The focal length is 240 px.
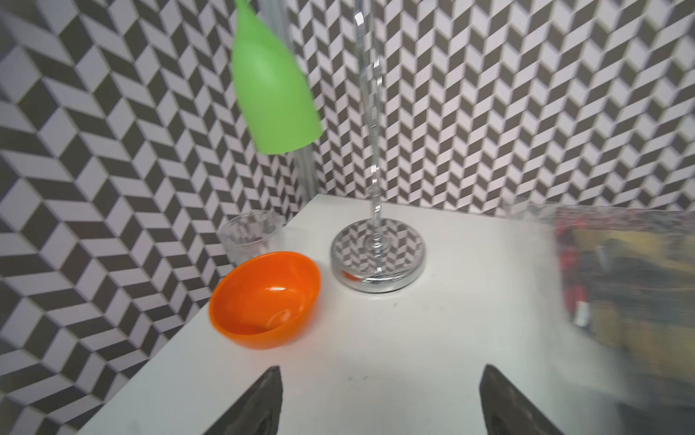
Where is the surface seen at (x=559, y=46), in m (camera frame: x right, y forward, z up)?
(0.284, 0.346, 0.240)

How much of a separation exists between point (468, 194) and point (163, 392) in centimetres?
54.7

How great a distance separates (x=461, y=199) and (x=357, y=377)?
15.51 inches

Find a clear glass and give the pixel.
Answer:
(249, 237)

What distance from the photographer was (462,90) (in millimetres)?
414

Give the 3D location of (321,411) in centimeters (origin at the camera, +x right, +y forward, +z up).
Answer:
(-3.5, 22.6, -16.1)

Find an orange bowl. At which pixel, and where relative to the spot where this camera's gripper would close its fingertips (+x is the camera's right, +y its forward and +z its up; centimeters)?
(264,299), offset (-13.2, 24.3, -4.6)

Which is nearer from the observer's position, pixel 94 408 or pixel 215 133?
pixel 94 408

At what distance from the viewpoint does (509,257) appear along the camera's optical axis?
15.24 inches

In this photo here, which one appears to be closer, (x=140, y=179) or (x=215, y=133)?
(x=140, y=179)

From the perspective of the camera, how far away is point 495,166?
1.510 ft

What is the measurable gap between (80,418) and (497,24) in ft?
2.31

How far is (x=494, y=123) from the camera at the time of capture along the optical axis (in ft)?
1.39

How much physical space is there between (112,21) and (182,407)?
0.38 metres

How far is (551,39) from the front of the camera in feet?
1.13

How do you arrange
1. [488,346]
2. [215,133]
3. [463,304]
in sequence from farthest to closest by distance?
[215,133] > [463,304] > [488,346]

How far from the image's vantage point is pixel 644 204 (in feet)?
1.37

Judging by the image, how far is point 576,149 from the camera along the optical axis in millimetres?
406

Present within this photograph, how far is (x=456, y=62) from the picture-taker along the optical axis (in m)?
0.40
